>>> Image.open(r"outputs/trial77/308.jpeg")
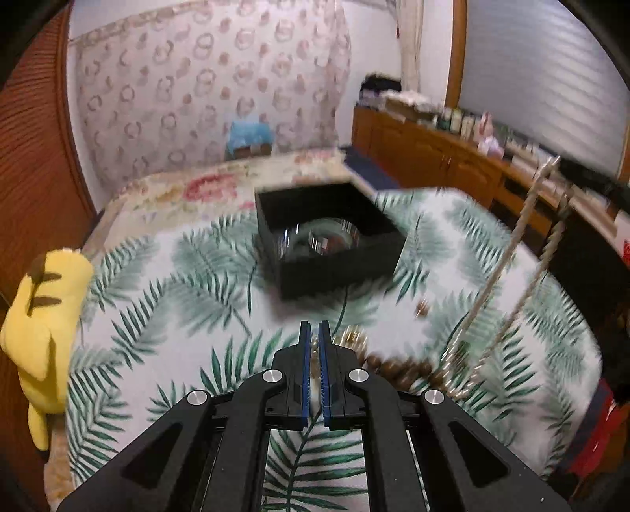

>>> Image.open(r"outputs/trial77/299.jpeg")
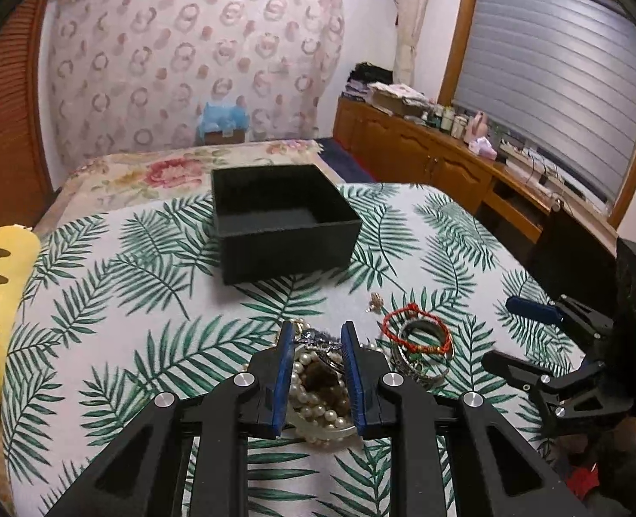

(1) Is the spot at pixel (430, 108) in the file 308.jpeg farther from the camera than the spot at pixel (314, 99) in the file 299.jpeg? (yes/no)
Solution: no
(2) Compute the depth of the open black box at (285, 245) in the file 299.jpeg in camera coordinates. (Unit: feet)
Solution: 0.7 ft
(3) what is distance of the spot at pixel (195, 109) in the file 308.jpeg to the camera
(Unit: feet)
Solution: 4.7 ft
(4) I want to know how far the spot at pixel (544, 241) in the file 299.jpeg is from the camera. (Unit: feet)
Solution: 2.1 ft
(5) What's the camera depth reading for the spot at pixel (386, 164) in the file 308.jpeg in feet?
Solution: 5.9 ft
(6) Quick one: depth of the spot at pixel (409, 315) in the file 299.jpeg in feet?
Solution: 0.8 ft
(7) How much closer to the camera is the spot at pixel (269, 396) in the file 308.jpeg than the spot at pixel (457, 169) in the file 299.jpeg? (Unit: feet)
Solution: 3.8 ft
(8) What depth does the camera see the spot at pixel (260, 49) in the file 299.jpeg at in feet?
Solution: 4.9 ft
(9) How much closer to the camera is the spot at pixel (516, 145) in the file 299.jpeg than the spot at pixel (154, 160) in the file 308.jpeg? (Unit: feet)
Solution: 0.9 ft
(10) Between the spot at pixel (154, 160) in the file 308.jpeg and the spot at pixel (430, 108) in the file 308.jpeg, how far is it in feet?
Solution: 7.2 ft
